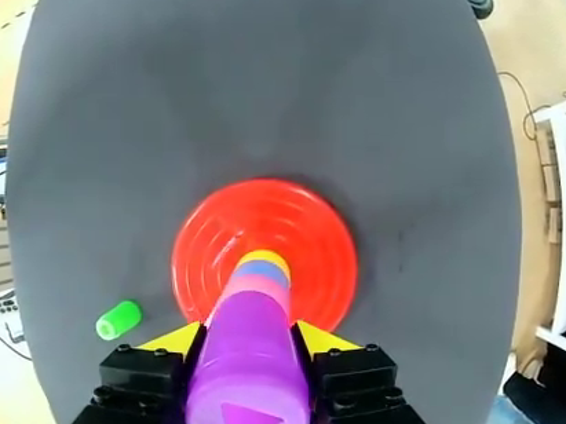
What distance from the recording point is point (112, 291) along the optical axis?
0.269m

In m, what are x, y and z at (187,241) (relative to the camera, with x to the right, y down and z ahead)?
(-0.084, 0.026, 0.249)

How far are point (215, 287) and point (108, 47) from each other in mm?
315

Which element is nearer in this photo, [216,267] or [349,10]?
[216,267]

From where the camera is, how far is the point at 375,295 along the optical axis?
0.886ft

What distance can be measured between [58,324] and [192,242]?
233 mm

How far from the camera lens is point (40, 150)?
270 mm

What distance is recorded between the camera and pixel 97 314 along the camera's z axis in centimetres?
26.9

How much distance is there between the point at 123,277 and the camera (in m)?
0.270

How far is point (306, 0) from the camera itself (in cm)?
27.1

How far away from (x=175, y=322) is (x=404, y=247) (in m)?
0.243

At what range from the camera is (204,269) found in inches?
9.72

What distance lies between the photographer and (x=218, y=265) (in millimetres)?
247

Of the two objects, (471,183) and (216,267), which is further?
(471,183)

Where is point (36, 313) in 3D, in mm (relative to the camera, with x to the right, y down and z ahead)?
(-327, 135, 268)

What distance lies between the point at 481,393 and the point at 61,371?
0.575 metres

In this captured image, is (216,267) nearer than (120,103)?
Yes
